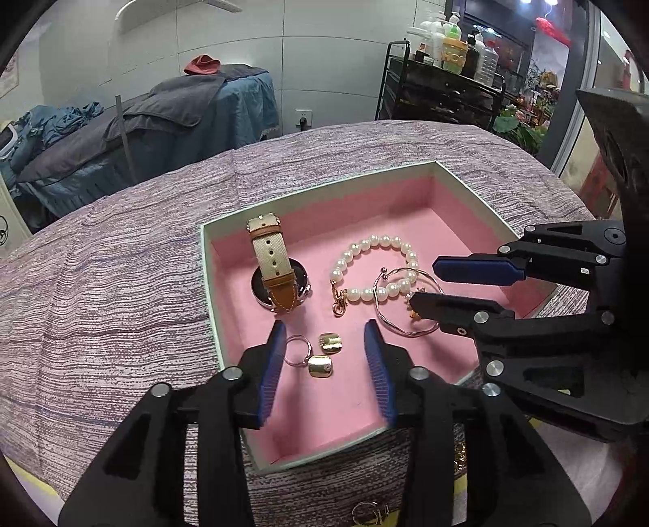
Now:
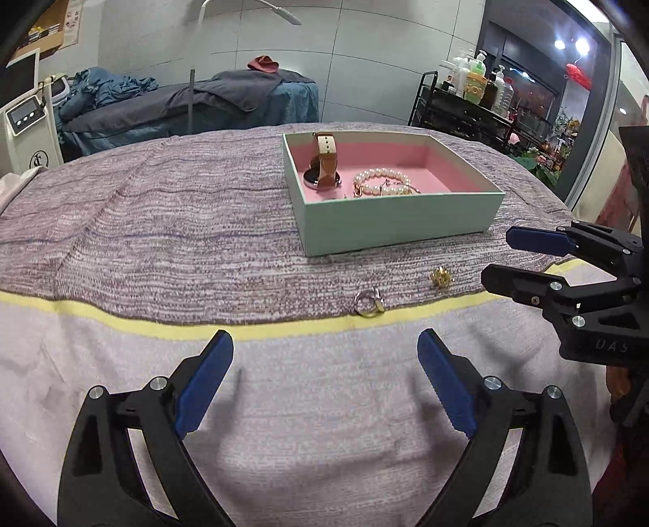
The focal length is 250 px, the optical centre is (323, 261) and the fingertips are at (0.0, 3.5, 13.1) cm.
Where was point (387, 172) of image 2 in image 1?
[379, 240]
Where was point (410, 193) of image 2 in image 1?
[421, 284]
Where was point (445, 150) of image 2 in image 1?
[455, 183]
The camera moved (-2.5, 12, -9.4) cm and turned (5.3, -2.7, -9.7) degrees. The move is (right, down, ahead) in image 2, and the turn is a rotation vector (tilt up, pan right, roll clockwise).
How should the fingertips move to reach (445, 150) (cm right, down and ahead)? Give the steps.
Match in image 1: (455, 183)
Lens distortion: too large to triangulate
Depth ≈ 26.4 cm
Right of the camera ≈ 15.2 cm
Down from the camera ≈ -14.0 cm
Offset = (right, down, depth) - fingertips = (15.2, -14.0, 26.4) - (0.0, 3.5, 13.1) = (15.2, -17.5, 13.3) cm
Between the fingers? no
